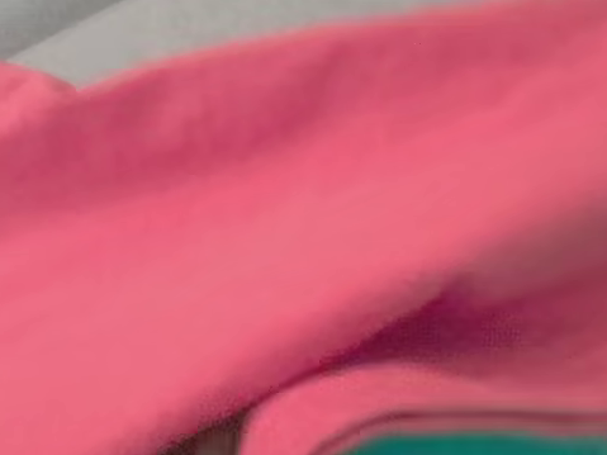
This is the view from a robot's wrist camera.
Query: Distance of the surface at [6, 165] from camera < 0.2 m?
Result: yes
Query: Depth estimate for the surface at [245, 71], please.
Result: about 0.151 m
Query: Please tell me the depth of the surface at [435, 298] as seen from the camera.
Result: about 0.105 m
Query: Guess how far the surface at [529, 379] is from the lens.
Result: about 0.106 m
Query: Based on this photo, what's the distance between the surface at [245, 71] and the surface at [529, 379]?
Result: about 0.092 m
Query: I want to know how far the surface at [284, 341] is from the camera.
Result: about 0.097 m
